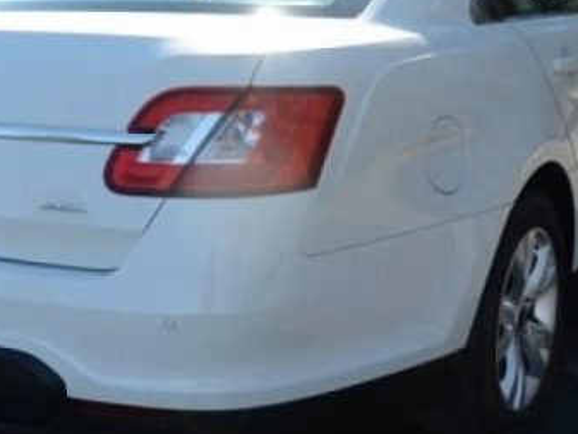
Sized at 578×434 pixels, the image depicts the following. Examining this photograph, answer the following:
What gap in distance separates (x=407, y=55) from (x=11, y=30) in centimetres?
99

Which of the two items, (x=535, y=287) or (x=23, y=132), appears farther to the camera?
(x=535, y=287)

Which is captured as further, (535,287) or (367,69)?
(535,287)

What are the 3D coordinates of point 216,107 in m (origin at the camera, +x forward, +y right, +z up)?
(2.37, -0.16, 0.24)

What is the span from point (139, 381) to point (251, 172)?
20.2 inches

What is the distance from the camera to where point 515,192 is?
3045 millimetres

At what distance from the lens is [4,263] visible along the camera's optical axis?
251cm

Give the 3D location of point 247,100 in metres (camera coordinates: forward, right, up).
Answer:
(2.37, -0.09, 0.25)

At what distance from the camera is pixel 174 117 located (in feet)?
7.79

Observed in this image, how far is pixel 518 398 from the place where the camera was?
330 cm

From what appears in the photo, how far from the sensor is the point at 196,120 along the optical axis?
237 cm

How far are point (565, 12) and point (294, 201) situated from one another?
6.05ft

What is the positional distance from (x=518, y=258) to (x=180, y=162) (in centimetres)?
125

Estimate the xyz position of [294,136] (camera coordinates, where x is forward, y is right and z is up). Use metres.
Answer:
(2.39, 0.01, 0.18)

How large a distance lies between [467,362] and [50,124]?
1249 millimetres

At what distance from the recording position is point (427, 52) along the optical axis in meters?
2.79

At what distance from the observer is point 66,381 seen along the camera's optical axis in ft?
7.97

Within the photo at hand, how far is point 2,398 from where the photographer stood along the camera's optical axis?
253cm

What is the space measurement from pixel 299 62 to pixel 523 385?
1404 millimetres

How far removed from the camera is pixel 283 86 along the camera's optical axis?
2403 millimetres
